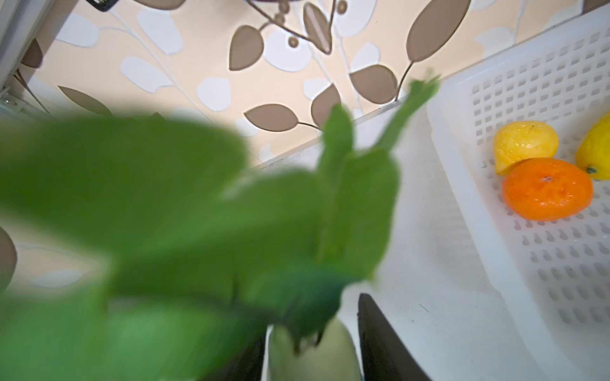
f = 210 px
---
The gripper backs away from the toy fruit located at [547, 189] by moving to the left.
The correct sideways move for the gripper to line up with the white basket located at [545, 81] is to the right.
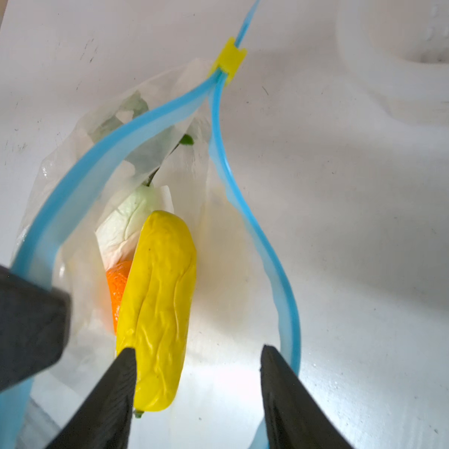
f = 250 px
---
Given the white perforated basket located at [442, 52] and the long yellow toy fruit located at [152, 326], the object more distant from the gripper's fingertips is the white perforated basket.
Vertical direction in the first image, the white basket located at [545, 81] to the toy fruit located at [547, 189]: down.
